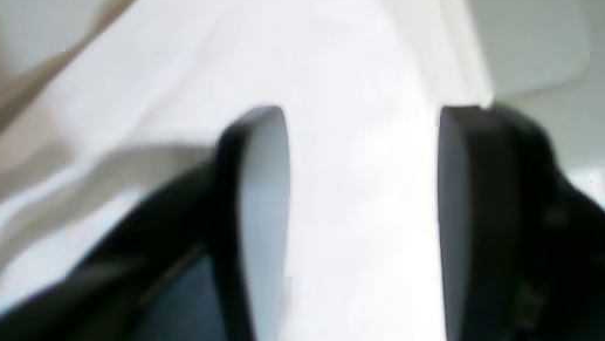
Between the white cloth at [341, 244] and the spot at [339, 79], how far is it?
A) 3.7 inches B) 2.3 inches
A)
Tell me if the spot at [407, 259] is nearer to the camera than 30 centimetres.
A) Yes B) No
B)
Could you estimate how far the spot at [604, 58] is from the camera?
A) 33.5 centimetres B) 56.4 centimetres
B)
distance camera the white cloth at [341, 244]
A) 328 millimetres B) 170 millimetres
A)
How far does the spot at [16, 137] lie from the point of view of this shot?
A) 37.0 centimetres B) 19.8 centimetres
B)
